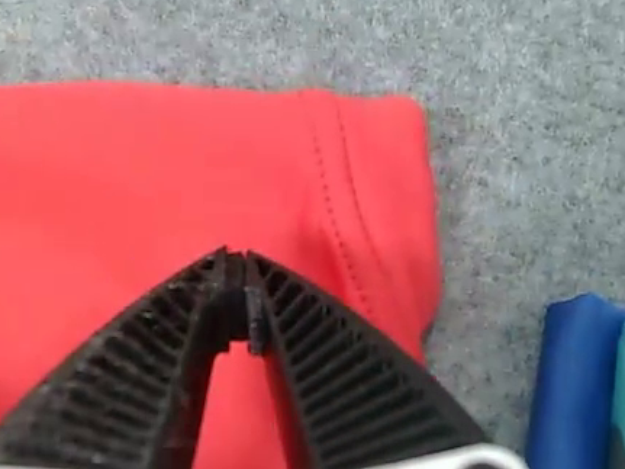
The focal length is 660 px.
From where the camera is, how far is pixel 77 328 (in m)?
0.15

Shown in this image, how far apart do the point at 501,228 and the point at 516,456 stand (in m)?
0.06

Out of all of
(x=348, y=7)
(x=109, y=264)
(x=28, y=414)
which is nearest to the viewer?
(x=28, y=414)

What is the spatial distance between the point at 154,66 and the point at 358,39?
56 mm

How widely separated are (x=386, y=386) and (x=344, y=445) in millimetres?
13

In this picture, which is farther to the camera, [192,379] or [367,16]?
[367,16]

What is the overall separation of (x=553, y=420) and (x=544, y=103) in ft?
0.27

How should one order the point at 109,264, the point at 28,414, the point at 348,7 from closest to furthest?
the point at 28,414 < the point at 109,264 < the point at 348,7

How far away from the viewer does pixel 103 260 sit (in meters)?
0.15

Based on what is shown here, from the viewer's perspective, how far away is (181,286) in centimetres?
11.9

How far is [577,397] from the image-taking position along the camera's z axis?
0.538 feet

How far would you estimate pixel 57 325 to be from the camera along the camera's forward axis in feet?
0.49

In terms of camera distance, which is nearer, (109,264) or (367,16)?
(109,264)

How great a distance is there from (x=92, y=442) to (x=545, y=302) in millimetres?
130

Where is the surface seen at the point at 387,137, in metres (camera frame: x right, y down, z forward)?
(0.019, -0.025, 0.167)

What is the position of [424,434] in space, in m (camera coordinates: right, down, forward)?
(0.014, 0.026, 0.088)

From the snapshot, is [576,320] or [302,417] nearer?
[302,417]

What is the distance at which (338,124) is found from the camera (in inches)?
6.53

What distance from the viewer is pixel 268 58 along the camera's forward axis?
17.4 cm

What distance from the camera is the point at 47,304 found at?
0.15 m

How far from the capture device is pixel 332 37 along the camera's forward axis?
0.581 ft

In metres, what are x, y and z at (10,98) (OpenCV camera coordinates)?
(-0.075, -0.034, 0.159)

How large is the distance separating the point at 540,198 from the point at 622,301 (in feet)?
0.12
